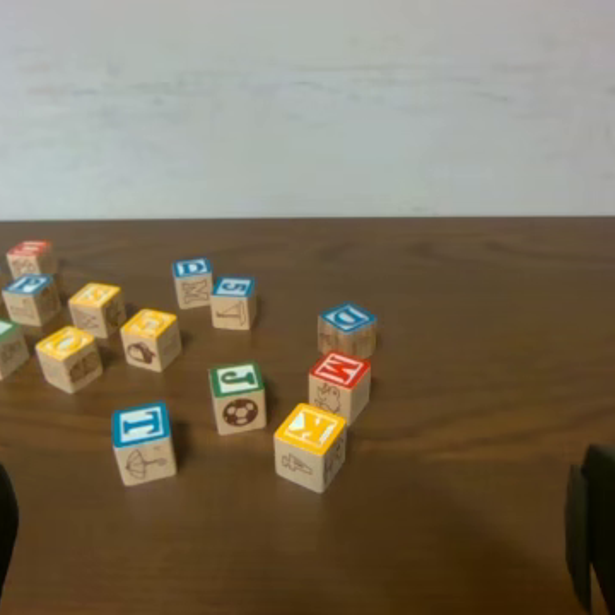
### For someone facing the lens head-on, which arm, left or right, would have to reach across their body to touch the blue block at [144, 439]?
Left.

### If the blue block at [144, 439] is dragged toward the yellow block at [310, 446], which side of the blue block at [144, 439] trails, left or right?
Left.

